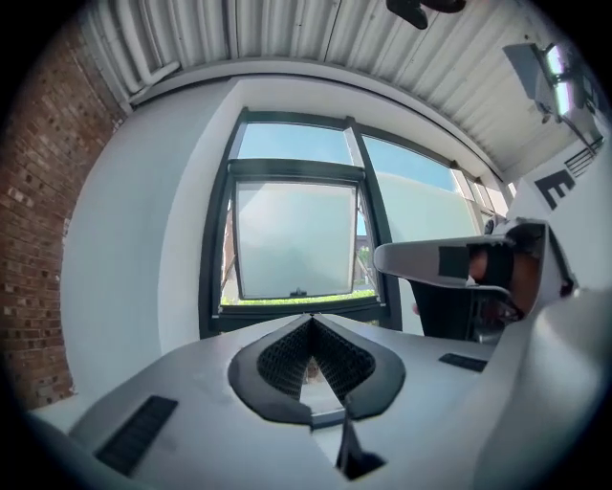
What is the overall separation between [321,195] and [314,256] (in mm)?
419

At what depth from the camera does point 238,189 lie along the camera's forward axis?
845mm

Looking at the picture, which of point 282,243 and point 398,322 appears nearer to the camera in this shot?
point 398,322

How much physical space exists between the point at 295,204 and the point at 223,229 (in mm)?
469

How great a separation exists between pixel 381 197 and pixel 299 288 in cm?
80.6

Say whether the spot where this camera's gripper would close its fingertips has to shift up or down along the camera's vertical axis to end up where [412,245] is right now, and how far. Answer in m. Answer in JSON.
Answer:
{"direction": "up", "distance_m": 0.052}

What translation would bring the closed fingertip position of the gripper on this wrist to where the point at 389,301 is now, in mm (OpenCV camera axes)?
(403, 244, 539)

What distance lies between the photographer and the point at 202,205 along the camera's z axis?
57.6cm

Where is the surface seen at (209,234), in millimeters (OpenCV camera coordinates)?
(-470, -41, 608)

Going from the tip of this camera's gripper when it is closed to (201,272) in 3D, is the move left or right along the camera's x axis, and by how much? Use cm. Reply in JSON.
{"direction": "left", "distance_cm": 49.0}

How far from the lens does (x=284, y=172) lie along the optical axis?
78.2 centimetres

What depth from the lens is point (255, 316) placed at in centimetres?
58.3

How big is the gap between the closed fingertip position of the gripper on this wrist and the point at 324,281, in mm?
940

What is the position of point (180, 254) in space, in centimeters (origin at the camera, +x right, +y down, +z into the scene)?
(-47.2, 3.9, 42.7)

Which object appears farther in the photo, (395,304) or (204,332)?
(395,304)

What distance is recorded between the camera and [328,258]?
3.285ft

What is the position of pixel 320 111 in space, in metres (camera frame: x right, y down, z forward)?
(0.106, -1.163, 1.005)

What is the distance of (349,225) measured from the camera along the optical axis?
3.256ft

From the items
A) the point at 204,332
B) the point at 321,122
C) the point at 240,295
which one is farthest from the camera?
the point at 321,122

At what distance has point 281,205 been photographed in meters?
0.91

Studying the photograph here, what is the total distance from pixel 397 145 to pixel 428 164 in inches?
18.66

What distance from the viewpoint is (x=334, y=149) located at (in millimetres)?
1015

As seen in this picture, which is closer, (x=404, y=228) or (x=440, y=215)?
(x=404, y=228)

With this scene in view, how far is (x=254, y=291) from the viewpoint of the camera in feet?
3.11

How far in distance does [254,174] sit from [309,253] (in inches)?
23.69

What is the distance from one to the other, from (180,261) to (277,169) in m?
0.67

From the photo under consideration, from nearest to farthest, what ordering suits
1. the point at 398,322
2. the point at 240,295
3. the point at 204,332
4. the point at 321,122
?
the point at 204,332, the point at 398,322, the point at 240,295, the point at 321,122
